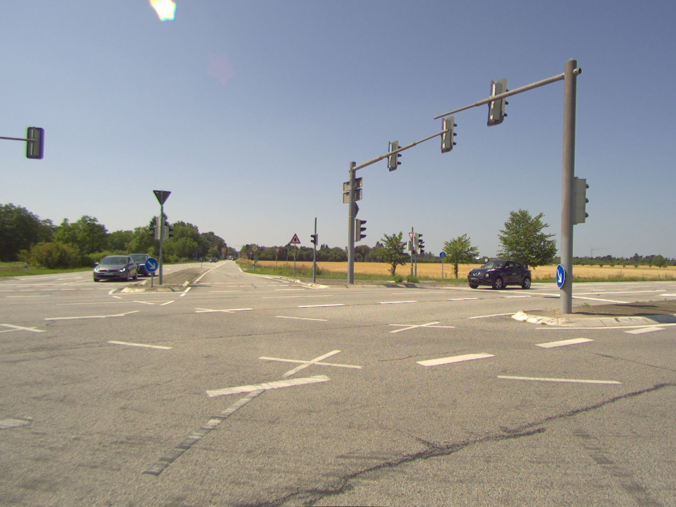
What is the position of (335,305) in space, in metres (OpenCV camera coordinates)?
(-0.07, 1.40, 11.57)

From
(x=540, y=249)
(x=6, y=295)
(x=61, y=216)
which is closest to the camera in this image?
(x=6, y=295)

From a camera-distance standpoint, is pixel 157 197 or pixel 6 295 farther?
pixel 157 197

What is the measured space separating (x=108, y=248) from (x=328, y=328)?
264 ft

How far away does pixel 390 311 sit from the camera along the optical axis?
10.6 meters

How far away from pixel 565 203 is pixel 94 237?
6840cm

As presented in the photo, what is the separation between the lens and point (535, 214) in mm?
45339

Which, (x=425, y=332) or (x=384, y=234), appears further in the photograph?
(x=384, y=234)

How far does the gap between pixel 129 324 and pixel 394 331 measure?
17.0 ft

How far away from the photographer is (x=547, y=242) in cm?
4420

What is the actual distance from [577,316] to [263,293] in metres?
10.00

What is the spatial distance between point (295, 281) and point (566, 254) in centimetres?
1525

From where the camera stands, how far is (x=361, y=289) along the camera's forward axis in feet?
59.1

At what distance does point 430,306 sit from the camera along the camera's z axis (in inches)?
469

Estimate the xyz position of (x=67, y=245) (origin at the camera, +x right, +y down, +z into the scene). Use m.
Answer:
(-37.46, -1.10, 58.76)

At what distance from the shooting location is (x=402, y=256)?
5095 centimetres

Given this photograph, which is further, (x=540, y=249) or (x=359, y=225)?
(x=540, y=249)

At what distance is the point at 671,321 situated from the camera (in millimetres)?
9889

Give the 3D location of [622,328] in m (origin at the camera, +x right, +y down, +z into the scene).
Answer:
(6.06, 1.54, 8.70)

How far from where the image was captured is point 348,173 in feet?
74.0

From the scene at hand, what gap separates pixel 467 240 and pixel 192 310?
135ft

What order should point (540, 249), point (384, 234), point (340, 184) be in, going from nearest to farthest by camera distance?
1. point (340, 184)
2. point (540, 249)
3. point (384, 234)

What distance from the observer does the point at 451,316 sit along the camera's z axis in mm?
10062
